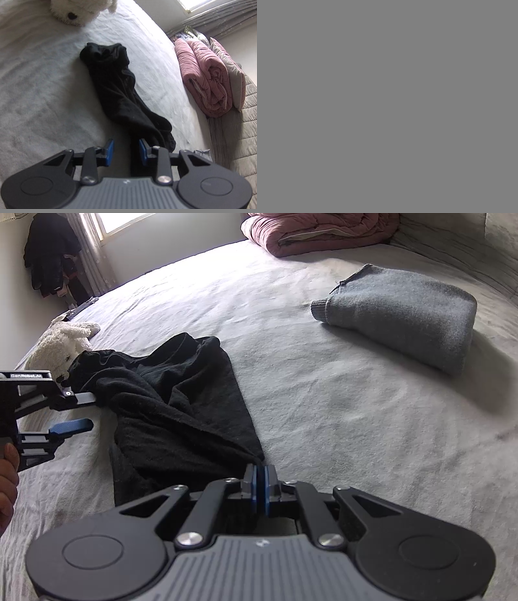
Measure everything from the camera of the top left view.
* **far object the spot at (43, 157) vs the plush dog at (81, 5):** the plush dog at (81, 5)
* **closer to camera (the spot at (98, 10) vs the spot at (31, 116)):** the spot at (31, 116)
* **deeper of the spot at (23, 77) and the spot at (133, 55):** the spot at (133, 55)
* **the spot at (168, 141) distance from viewpoint:** 0.270 m
* **the spot at (83, 120) to the plush dog at (81, 5) straight line:** 0.220 m
* **the spot at (31, 116) to the spot at (98, 10) dist:** 0.242 m
* **the spot at (83, 120) depth estimate:** 0.164 m
